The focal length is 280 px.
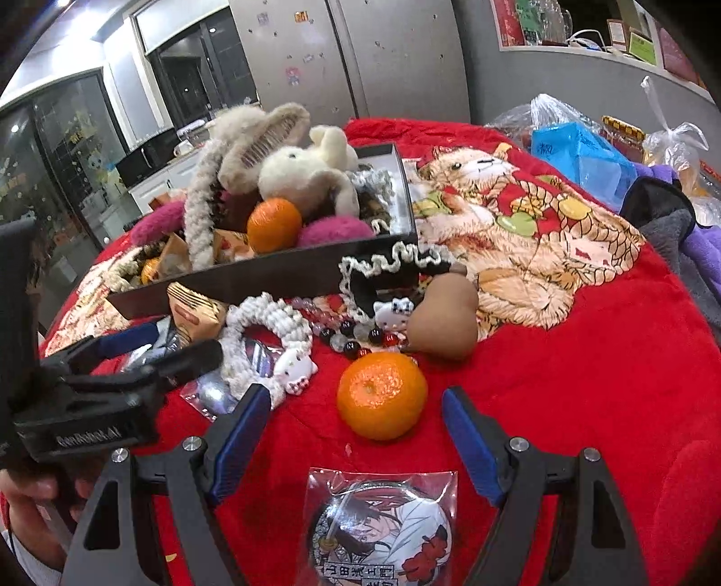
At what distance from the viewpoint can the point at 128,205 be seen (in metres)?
1.57

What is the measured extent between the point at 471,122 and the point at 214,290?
1390 mm

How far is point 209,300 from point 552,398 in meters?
0.20

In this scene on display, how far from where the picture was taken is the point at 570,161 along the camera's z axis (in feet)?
0.67

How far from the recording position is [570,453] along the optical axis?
3.27 inches

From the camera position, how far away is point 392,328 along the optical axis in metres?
0.15

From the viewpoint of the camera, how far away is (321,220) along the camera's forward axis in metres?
0.17

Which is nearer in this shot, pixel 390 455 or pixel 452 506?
pixel 452 506

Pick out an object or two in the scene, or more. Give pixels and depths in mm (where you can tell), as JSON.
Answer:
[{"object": "bagged anime badge", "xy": [381, 532], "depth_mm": 81}, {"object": "white braided scrunchie", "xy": [266, 334], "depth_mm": 167}, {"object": "blue packet", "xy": [581, 158]}, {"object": "brown gourd", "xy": [444, 322], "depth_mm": 118}, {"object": "black tray", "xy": [280, 271], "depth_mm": 169}, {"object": "loose tangerine", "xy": [382, 395], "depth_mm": 101}]

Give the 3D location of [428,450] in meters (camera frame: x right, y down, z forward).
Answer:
(0.031, 0.059, 0.105)

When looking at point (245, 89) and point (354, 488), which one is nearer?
point (354, 488)

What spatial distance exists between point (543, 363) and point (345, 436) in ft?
0.35

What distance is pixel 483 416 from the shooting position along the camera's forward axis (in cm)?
8.7

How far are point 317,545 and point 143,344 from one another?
0.20 meters

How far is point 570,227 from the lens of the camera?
17.3 cm

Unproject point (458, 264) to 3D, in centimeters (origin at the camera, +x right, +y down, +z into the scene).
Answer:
(5.4, -2.4, 13.7)

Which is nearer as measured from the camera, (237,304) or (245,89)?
(237,304)

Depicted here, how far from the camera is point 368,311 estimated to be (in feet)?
0.51
